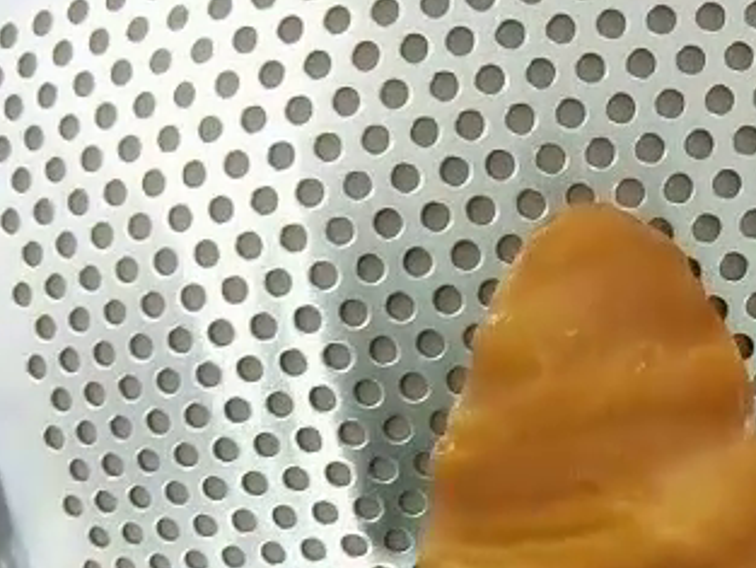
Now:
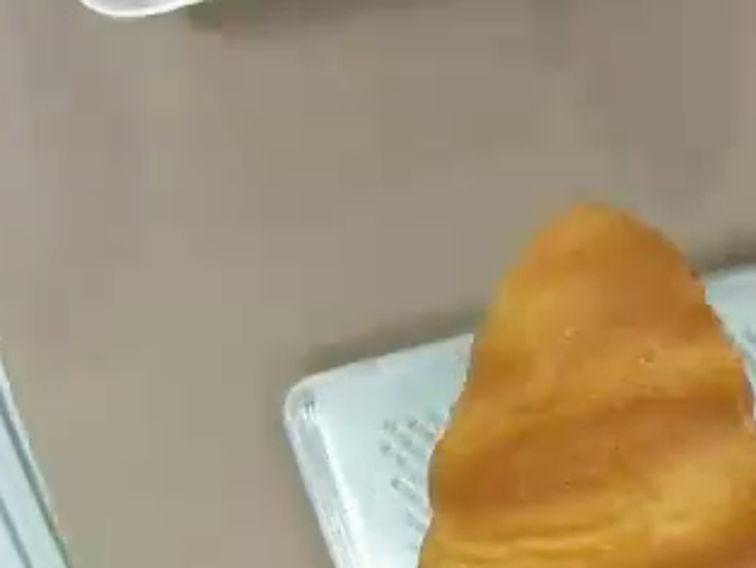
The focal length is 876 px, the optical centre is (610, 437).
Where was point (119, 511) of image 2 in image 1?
out of view
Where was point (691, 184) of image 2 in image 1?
out of view
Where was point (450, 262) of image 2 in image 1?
out of view
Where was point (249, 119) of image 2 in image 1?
out of view
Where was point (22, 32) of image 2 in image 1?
out of view
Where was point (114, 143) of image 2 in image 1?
out of view
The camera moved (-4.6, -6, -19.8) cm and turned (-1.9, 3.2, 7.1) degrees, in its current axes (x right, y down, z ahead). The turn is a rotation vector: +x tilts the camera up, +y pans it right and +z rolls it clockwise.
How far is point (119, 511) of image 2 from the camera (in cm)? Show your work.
In image 1: out of view, so can't triangulate
Estimated depth ≈ 30.4 cm
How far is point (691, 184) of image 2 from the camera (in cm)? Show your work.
In image 1: out of view, so can't triangulate
Estimated depth ≈ 30.2 cm
